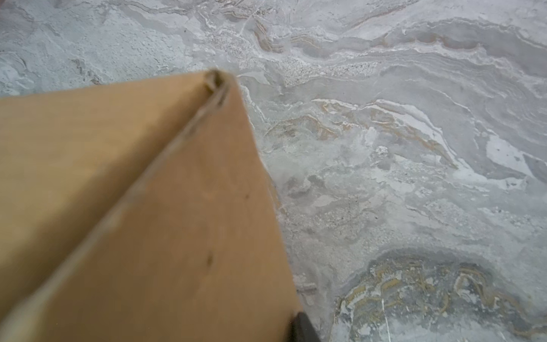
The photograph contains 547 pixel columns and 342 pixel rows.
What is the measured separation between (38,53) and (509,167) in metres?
0.546

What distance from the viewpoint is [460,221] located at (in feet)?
0.633

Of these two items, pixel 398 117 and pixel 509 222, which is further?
pixel 398 117

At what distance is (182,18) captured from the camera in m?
0.319

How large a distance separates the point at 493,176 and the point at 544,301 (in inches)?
3.21

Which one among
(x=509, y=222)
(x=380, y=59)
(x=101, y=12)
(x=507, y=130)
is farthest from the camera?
(x=101, y=12)

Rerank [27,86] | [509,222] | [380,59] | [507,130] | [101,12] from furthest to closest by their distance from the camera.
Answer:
1. [101,12]
2. [27,86]
3. [380,59]
4. [507,130]
5. [509,222]

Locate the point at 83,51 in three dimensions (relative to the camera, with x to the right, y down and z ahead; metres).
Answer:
(-0.251, -0.147, 0.329)

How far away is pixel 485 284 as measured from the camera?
0.581 ft

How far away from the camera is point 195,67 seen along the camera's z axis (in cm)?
28.7

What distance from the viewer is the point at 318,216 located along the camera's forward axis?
209 millimetres

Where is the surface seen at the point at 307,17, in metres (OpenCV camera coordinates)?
(0.035, -0.156, 0.287)

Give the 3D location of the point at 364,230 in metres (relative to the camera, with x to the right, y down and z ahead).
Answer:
(0.070, 0.044, 0.200)

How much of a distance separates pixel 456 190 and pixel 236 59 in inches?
9.26

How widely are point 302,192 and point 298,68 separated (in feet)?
0.403

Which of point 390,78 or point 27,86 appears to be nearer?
point 390,78

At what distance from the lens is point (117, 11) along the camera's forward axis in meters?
0.346

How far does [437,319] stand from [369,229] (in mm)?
68

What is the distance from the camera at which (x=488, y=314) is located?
0.171m

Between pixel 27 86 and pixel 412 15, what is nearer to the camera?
pixel 412 15

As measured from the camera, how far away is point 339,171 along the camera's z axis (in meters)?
0.220

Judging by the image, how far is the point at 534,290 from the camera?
0.565 ft

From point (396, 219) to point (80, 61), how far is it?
1.326 feet
